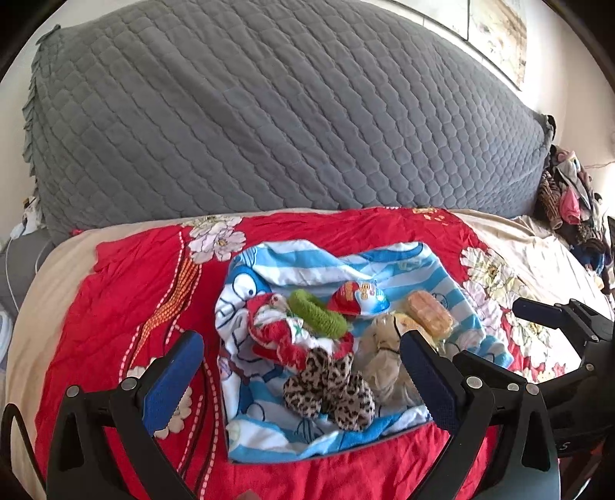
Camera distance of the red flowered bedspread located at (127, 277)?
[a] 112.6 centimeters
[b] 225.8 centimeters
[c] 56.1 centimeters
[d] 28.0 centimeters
[d] 28.0 centimeters
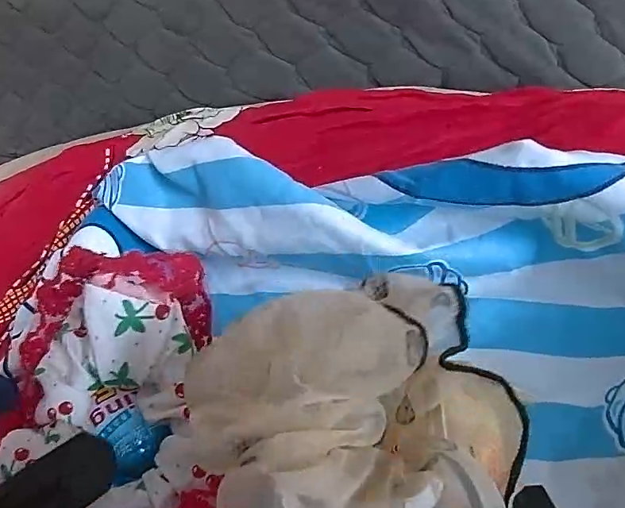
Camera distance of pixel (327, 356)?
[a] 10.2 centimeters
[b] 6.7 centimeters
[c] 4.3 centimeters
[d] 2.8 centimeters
[a] 10.2 centimeters
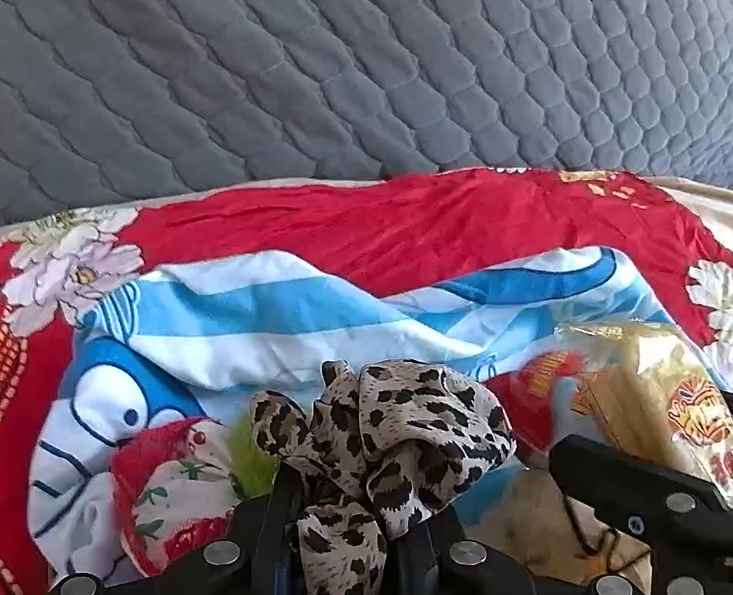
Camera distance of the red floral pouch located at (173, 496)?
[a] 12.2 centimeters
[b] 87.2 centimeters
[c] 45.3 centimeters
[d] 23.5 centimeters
[a] 12.2 centimeters
